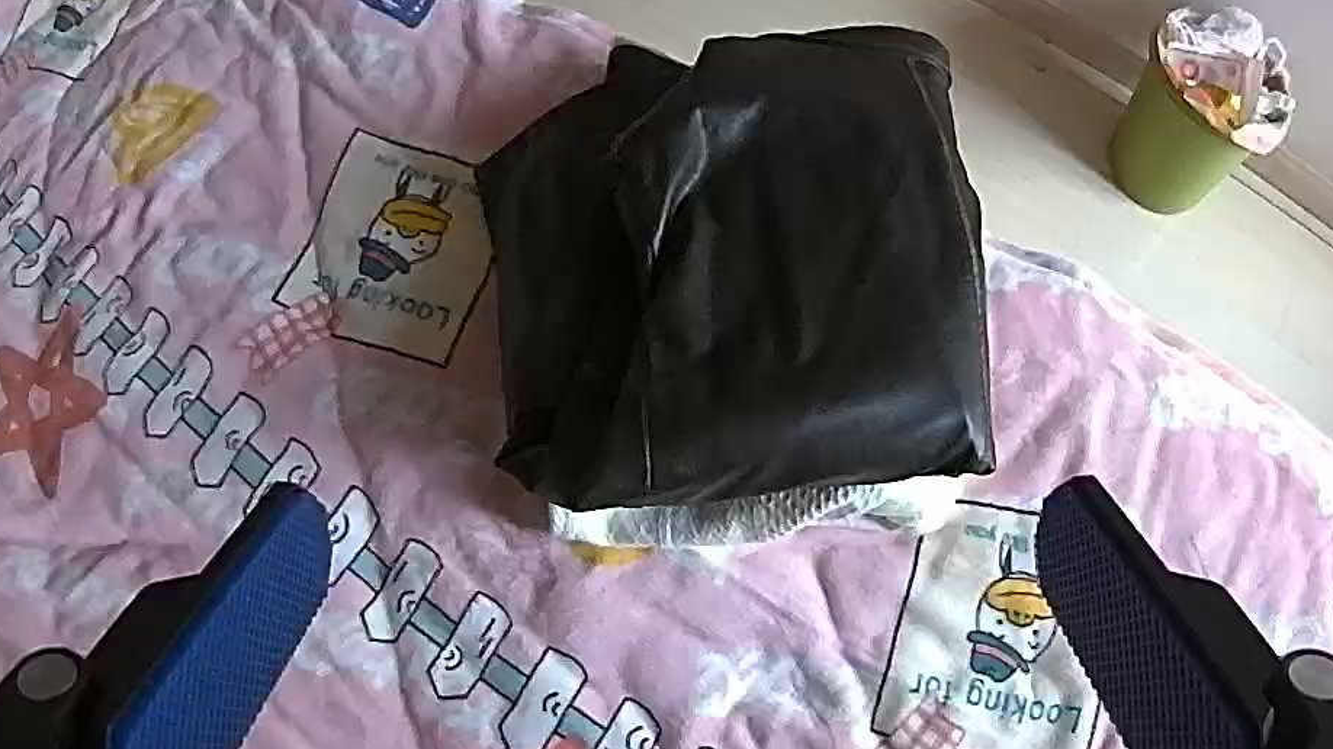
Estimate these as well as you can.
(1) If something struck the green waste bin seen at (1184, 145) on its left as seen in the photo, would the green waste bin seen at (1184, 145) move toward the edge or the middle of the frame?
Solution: the edge
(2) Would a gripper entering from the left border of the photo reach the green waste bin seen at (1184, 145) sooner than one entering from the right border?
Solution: no
